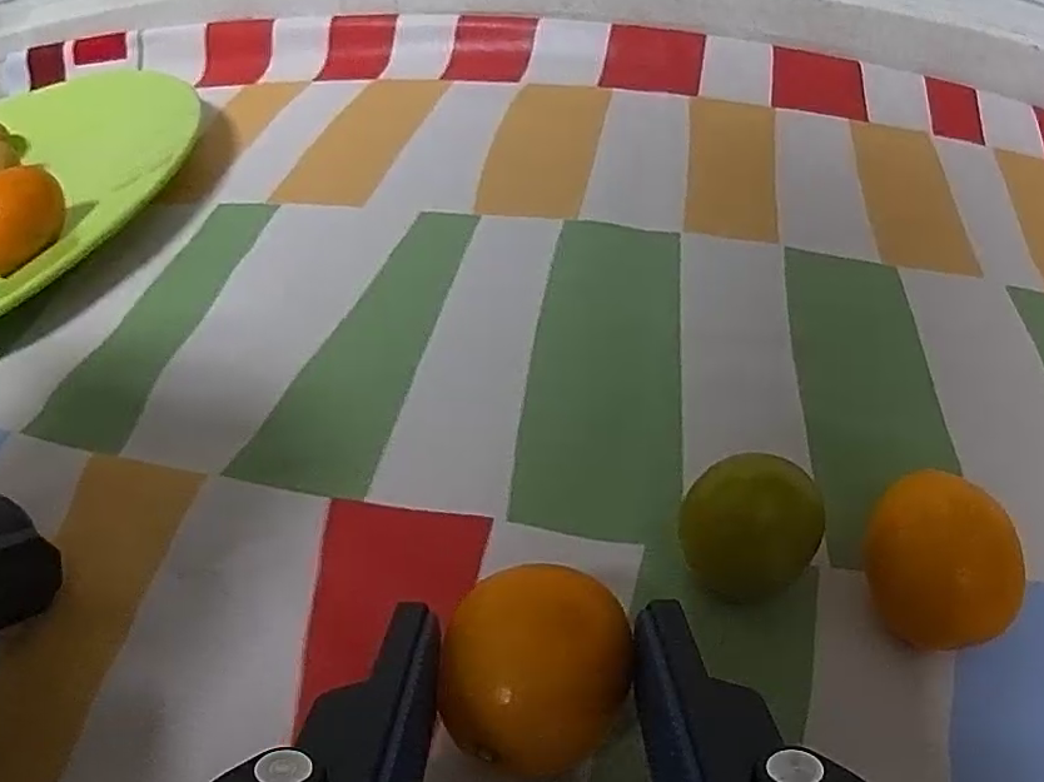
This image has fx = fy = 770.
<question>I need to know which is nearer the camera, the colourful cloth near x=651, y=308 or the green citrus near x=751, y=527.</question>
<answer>The green citrus.</answer>
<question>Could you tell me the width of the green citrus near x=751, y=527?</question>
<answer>About 2.9 centimeters, judging by the image.</answer>
